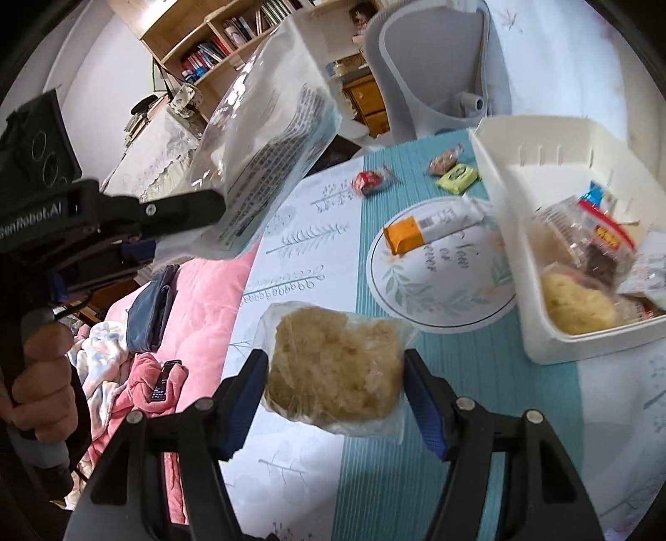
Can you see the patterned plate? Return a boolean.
True
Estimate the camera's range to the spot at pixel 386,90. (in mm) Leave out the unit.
420
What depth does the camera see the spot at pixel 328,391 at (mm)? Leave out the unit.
101
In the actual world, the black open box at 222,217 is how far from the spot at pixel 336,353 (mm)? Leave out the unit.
Not in view
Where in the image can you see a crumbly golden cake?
335,368
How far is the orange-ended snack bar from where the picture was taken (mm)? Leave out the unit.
285
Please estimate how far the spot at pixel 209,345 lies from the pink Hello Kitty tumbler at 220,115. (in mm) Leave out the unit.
Not in this picture
